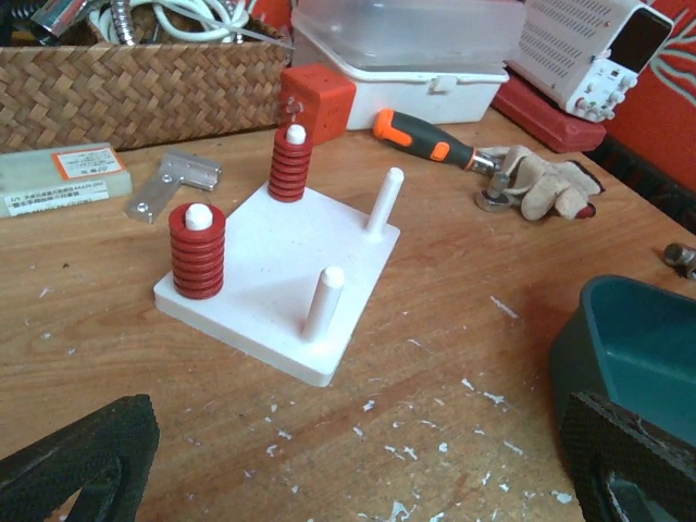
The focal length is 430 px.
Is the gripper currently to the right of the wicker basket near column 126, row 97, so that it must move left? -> yes
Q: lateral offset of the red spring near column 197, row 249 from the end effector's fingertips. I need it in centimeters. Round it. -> left 9
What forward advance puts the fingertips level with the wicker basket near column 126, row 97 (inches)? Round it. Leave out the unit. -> 11
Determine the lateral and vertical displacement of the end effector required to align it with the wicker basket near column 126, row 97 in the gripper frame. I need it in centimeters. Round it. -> left 18 and up 5
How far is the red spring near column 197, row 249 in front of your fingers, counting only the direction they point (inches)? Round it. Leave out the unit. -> 5
